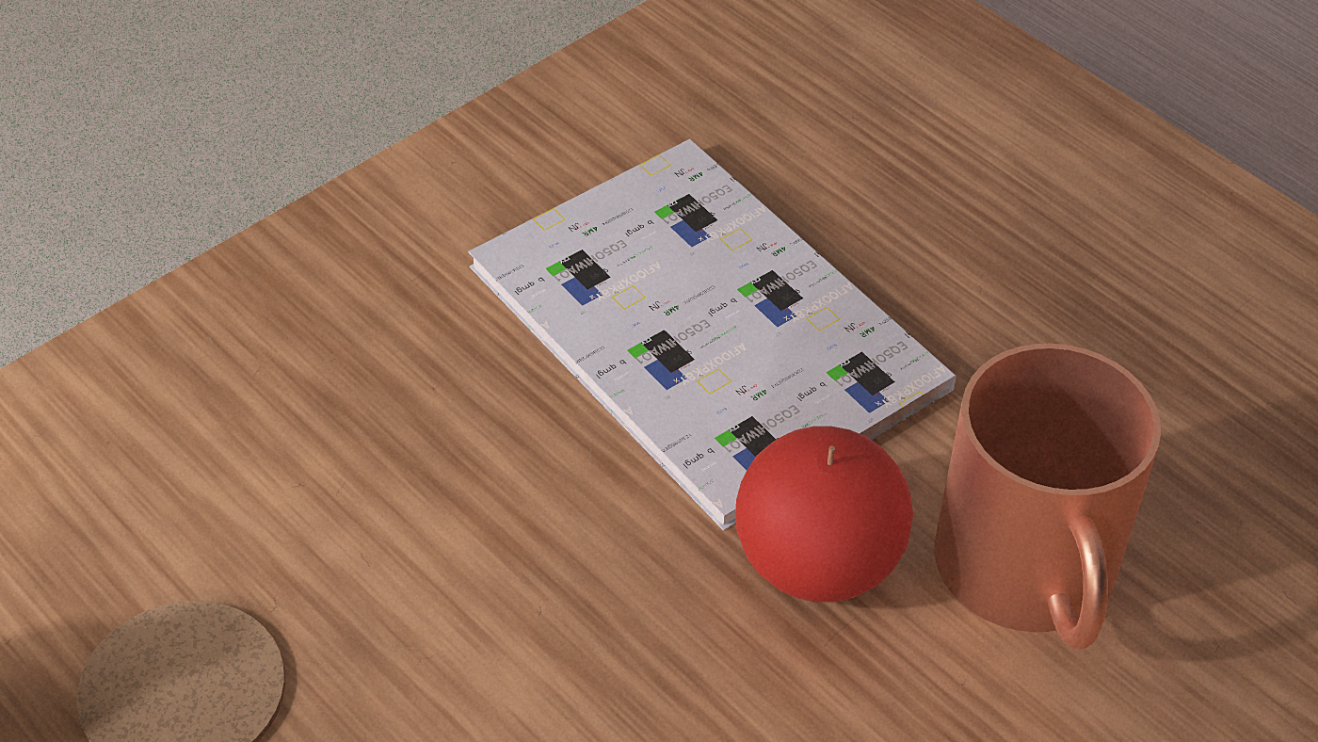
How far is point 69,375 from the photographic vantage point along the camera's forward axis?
100.5 cm

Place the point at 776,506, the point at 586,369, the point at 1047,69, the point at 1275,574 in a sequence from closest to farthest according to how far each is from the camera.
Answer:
the point at 776,506 → the point at 1275,574 → the point at 586,369 → the point at 1047,69

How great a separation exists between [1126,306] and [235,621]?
47.2 centimetres

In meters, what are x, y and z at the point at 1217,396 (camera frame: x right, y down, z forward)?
(0.275, 0.013, 1.007)

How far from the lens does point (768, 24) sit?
119.1 centimetres

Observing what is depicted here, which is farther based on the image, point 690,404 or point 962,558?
point 690,404

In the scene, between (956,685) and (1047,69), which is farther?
(1047,69)

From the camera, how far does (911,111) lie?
1.143 metres

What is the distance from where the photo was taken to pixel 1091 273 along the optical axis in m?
1.062

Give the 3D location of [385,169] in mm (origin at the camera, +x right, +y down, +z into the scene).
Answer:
(-148, -109, 1106)

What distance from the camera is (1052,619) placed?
0.907m

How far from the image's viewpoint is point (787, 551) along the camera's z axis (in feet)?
2.882

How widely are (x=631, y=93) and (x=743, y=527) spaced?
34.2 centimetres

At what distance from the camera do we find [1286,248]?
1.076m

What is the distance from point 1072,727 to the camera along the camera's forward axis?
882mm

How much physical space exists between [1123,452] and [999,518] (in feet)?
0.259

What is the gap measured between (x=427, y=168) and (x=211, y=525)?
0.840 feet
